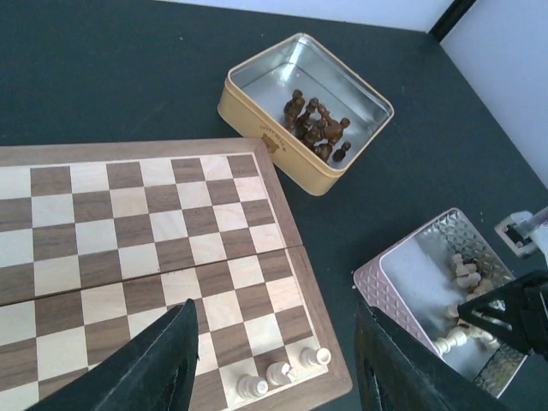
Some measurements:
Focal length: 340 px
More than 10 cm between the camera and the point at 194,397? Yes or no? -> Yes.
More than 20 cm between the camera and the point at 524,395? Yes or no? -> Yes.
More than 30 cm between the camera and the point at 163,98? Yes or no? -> Yes.
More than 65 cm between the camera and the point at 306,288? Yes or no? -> No.
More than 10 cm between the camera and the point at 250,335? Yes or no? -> Yes.
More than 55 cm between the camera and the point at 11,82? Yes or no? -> No.
